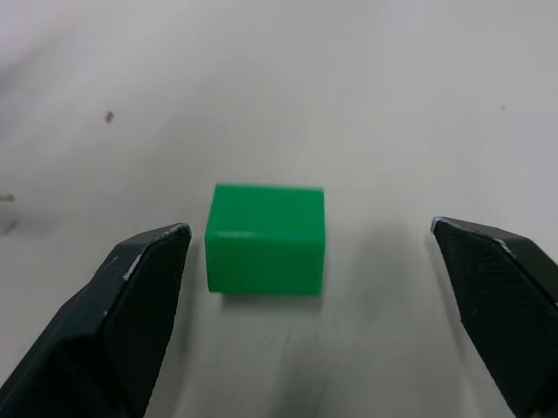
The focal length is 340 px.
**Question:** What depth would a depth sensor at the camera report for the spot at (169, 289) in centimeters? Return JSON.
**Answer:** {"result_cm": 7.8}

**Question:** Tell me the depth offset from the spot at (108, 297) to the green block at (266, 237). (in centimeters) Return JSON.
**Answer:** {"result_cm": 2.2}

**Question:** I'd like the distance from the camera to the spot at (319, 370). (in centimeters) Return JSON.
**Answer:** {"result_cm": 9.0}

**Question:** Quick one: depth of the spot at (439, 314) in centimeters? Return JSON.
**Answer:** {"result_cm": 9.7}

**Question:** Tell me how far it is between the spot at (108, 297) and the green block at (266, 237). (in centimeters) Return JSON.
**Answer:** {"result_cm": 3.6}

